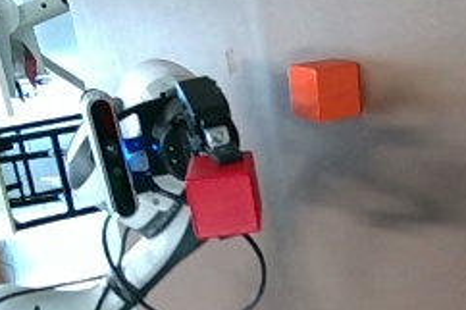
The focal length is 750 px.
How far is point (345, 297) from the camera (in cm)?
82.8
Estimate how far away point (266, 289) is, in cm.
100.3
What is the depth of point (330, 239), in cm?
82.4
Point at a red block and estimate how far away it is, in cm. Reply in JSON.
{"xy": [224, 197], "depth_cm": 60.4}
